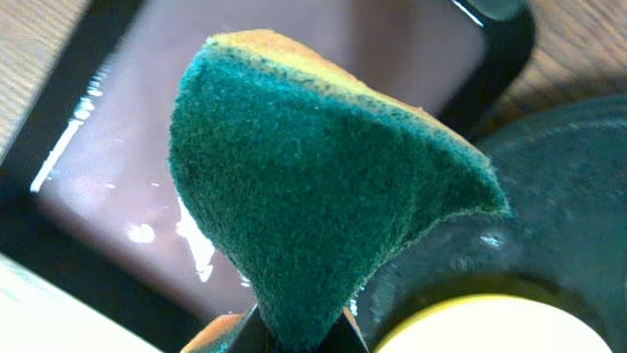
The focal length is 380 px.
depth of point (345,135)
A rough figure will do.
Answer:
66 millimeters
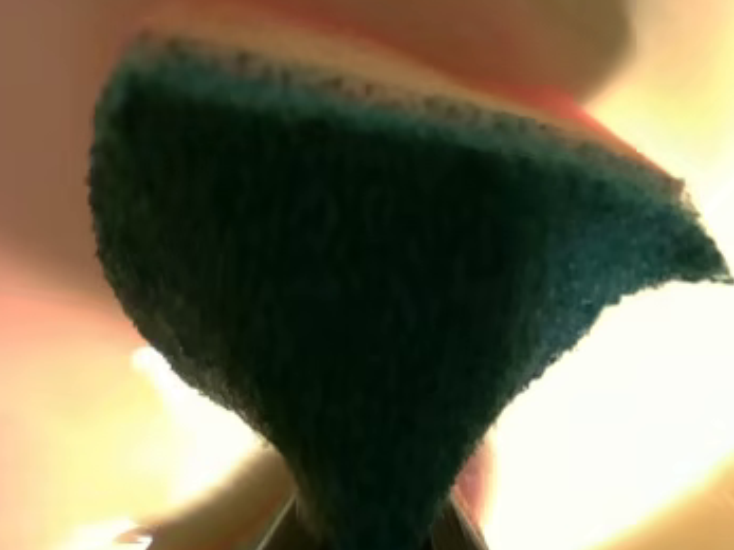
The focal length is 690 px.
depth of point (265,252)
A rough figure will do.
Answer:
78 millimeters
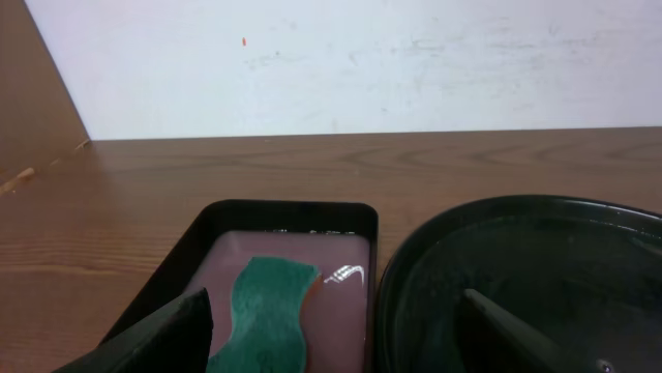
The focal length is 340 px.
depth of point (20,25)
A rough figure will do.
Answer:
548 millimeters
